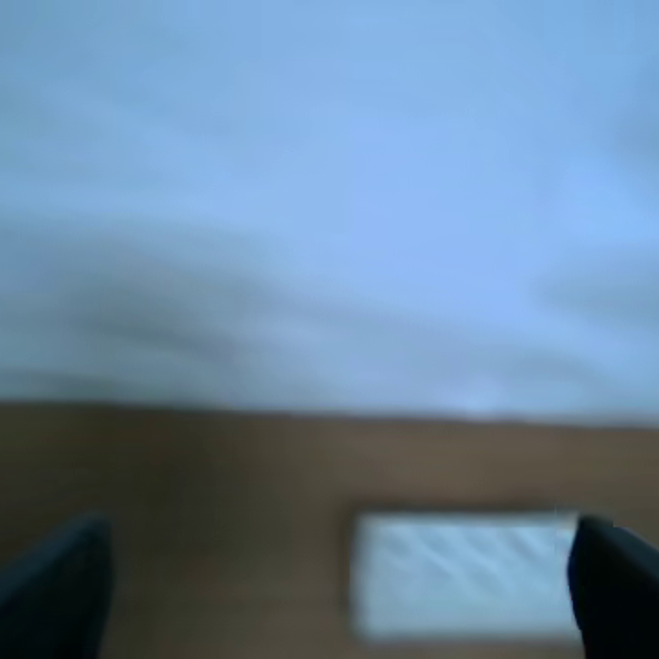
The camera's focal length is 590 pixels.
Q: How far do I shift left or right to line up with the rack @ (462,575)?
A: Right by 7.4 cm.
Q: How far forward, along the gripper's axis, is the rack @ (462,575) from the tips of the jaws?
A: 20.4 cm.
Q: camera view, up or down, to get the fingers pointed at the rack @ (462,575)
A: Down.
